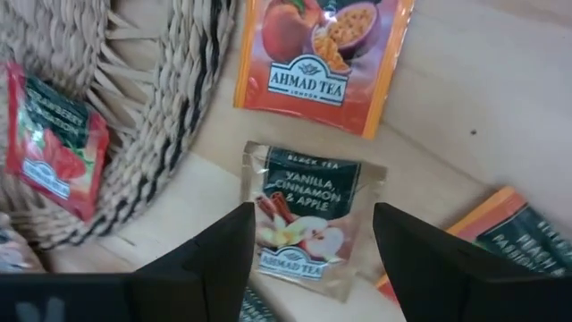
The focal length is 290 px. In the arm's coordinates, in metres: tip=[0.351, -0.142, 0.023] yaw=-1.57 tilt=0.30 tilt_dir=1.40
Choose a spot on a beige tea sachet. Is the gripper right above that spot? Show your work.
Beige tea sachet: at (307, 219)
Where the gripper would land: (328, 184)
Error right in the image ≈ -0.008 m
Error up in the image ≈ -0.018 m
Image right, in the arm's axes = (cos(yaw), sin(yaw)) = (cos(-1.57), sin(-1.57)) = (0.001, -1.000)
Image up, in the arm's axes = (-sin(yaw), cos(yaw)) = (1.000, 0.001)
Move = error right × image right + error up × image up = -0.008 × (0.001, -1.000) + (-0.018) × (1.000, 0.001) = (-0.018, 0.008) m
New position = tip + move = (0.351, -0.142) + (-0.018, 0.008) = (0.333, -0.134) m
Length of the move = √((-0.018)² + 0.008²) = 0.01970 m
Lined up (within 0.02 m)? 0.01970 < 0.02, so yes
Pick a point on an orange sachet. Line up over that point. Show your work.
Orange sachet: at (323, 54)
Where the gripper would land: (328, 184)
Error right in the image ≈ -0.004 m
Error up in the image ≈ 0.057 m
Image right, in the arm's axes = (cos(yaw), sin(yaw)) = (cos(-1.57), sin(-1.57)) = (0.001, -1.000)
Image up, in the arm's axes = (-sin(yaw), cos(yaw)) = (1.000, 0.001)
Move = error right × image right + error up × image up = -0.004 × (0.001, -1.000) + 0.057 × (1.000, 0.001) = (0.057, 0.004) m
New position = tip + move = (0.351, -0.142) + (0.057, 0.004) = (0.408, -0.138) m
Length of the move = √(0.057² + 0.004²) = 0.057 m
Already lined up (within 0.02 m)? 0.057 ≥ 0.02, so no
